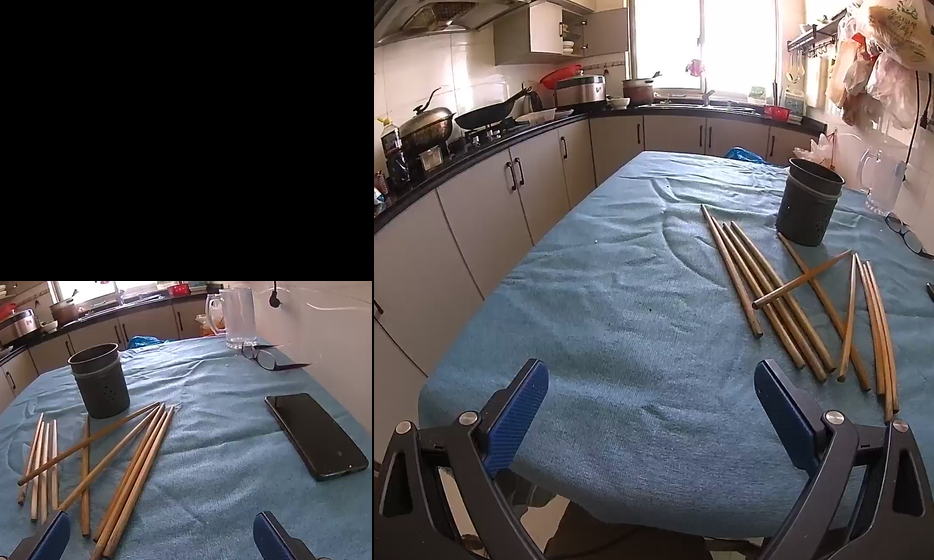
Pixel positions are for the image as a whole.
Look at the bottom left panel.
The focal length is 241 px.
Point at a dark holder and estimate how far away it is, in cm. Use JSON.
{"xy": [101, 382], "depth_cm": 34.0}
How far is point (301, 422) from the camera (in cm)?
25.9
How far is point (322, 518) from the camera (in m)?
0.17
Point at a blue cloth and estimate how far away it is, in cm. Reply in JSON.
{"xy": [205, 472], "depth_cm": 24.2}
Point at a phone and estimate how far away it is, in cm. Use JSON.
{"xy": [316, 435], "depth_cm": 23.5}
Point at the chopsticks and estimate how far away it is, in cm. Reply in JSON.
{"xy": [130, 481], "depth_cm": 24.5}
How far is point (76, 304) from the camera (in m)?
1.78
